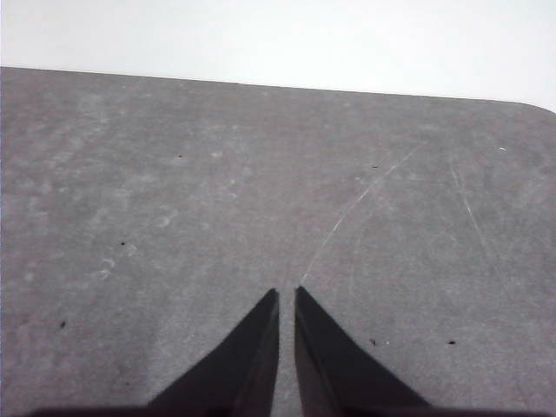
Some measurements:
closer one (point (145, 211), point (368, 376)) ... point (368, 376)
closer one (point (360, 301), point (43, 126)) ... point (360, 301)
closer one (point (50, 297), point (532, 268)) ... point (50, 297)
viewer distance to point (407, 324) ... 0.268 metres
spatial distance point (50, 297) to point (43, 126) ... 0.299 metres
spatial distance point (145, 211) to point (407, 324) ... 0.236 metres
